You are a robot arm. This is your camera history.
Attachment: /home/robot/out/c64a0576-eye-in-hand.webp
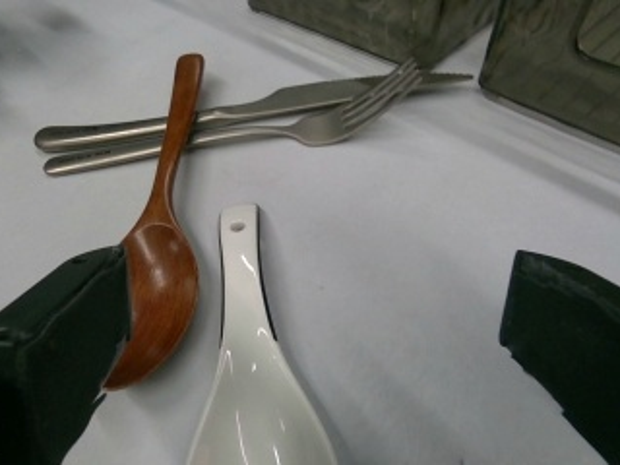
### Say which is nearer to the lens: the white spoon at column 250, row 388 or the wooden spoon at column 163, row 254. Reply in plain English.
That would be the white spoon.

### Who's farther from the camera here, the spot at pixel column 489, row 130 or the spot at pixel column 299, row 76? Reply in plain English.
That would be the spot at pixel column 299, row 76.

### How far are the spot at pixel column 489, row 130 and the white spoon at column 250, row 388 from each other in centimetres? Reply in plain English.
I'd say 15.3 cm.

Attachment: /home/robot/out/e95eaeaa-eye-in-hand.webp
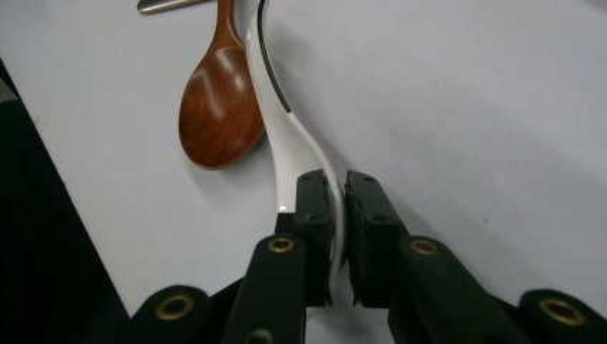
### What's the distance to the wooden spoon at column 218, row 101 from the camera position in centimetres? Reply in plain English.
The wooden spoon at column 218, row 101 sits about 13.1 cm away.

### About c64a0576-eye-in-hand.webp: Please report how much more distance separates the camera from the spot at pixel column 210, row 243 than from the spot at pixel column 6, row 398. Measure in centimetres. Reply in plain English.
12.0 cm, approximately.

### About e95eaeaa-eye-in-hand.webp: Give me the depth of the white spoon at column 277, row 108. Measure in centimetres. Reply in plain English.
Somewhere near 11.5 cm.

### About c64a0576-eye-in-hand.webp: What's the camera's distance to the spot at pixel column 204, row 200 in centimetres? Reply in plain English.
Maybe 18.6 cm.

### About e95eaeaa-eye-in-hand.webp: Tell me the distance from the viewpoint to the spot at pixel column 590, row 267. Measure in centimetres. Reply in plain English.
About 9.7 cm.

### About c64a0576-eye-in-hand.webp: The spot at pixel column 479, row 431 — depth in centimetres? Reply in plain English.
12.4 cm, roughly.

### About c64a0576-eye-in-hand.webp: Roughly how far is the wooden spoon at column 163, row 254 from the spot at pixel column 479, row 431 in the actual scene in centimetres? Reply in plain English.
Just about 11.6 cm.

